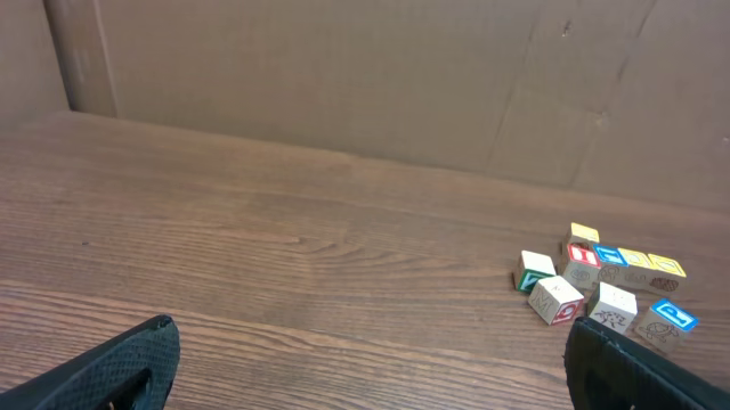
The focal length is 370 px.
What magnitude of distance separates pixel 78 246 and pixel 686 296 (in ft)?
2.071

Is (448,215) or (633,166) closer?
(448,215)

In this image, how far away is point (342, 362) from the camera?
27.9cm

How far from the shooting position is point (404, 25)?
0.522 m

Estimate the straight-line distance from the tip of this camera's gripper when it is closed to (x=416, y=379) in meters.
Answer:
0.206

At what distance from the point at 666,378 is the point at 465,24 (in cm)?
53.9

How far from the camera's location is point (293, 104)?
59.6 centimetres

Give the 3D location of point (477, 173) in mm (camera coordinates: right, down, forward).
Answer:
(186, -55, 622)

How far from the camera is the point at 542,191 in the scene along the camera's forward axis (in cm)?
59.1

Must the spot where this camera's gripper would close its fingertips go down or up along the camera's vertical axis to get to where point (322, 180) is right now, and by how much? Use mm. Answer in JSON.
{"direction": "up", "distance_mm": 70}

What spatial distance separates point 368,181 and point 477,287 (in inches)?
9.21

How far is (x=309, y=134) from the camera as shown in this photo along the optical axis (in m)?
0.620

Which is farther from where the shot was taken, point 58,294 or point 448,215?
point 448,215

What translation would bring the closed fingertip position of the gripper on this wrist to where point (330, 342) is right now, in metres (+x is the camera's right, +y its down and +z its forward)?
(-0.028, 0.074, 0.198)

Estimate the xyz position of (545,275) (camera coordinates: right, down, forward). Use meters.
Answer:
(0.175, 0.067, 0.359)

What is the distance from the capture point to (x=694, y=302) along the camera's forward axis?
396mm

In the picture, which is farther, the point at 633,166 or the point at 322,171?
the point at 633,166

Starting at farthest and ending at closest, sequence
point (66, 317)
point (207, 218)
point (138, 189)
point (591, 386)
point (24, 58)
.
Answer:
point (24, 58), point (138, 189), point (207, 218), point (66, 317), point (591, 386)

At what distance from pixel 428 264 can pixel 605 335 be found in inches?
12.55

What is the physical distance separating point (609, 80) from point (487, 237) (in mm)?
309

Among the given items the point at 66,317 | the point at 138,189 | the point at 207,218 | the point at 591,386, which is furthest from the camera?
the point at 138,189

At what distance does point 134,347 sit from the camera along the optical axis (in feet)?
0.243

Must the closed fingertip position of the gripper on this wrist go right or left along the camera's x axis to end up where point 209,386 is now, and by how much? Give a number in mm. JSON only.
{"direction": "left", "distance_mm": 105}

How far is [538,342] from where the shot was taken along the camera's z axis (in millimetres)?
321

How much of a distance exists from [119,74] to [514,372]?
2.301 feet

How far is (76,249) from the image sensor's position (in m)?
0.345

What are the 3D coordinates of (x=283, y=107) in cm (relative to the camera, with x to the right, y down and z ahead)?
(-13.4, -16.0, 60.1)
